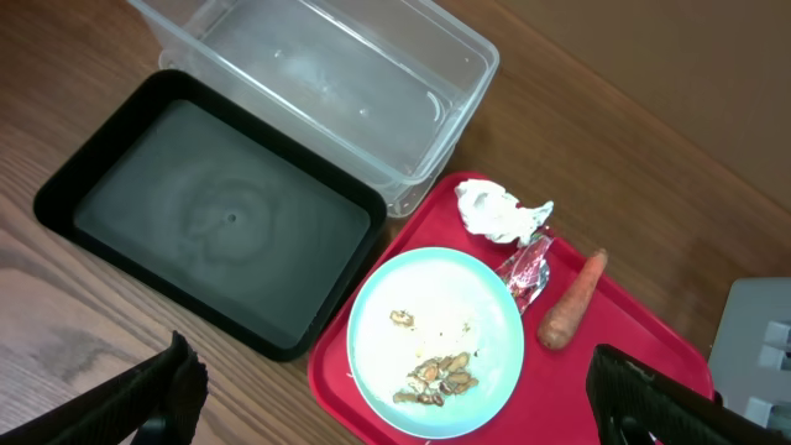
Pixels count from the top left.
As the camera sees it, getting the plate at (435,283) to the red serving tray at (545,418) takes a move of 0.118 meters right, 0.145 meters down and 0.001 meters back.
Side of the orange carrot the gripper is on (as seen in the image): left
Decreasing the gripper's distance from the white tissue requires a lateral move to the right.
